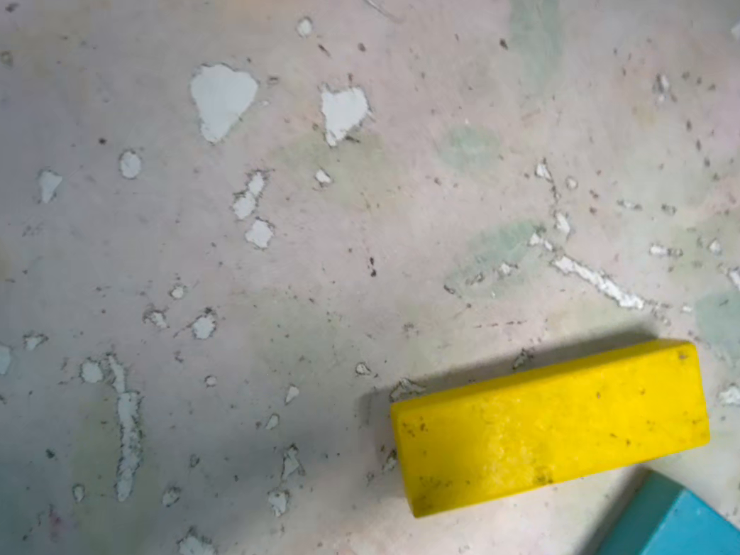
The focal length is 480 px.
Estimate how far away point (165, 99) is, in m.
0.134
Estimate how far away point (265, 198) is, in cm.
13.7
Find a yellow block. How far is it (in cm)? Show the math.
Pixel: (510, 434)
Opposite edges: (398, 462), (701, 389)
Apparent size = √((701 − 398)² + (462 − 389)²) = 312 px
Real size ≈ 9.0 cm
Distance from the camera = focal length × real size / apparent size = 480 × 9.0 / 312 = 13.8 cm
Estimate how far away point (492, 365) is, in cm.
14.6
